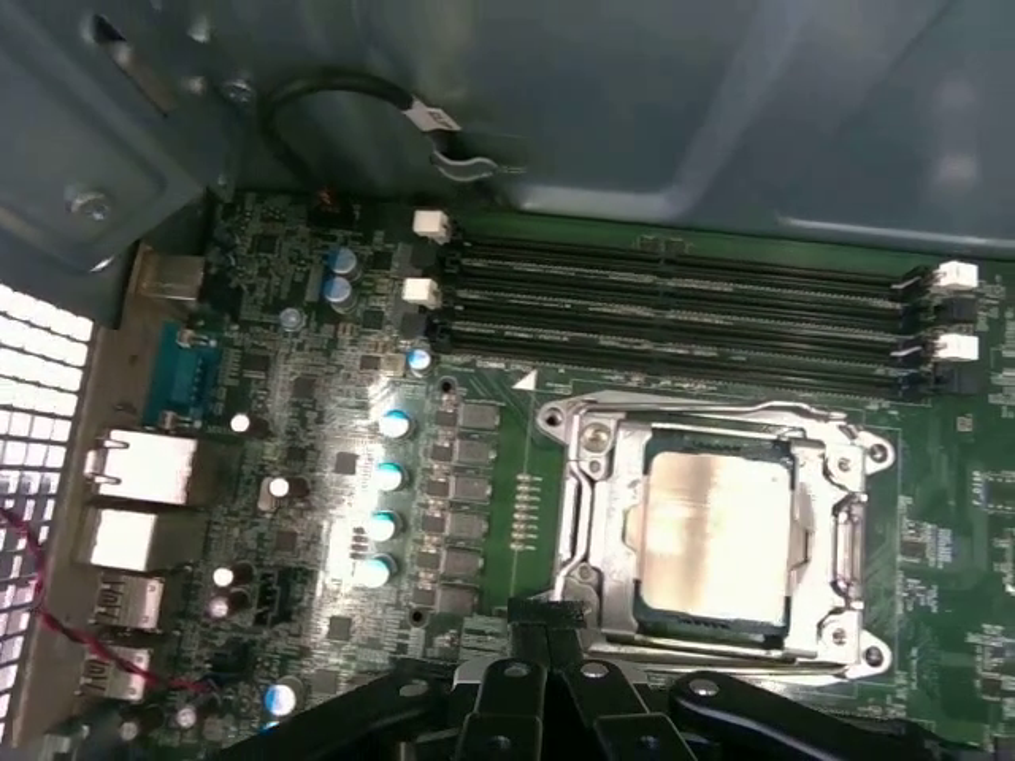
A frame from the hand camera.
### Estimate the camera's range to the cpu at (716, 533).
17 centimeters.

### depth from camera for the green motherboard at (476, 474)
18 centimeters.

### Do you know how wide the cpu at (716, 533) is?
4 centimeters.

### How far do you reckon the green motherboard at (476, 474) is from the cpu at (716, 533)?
7 centimeters.

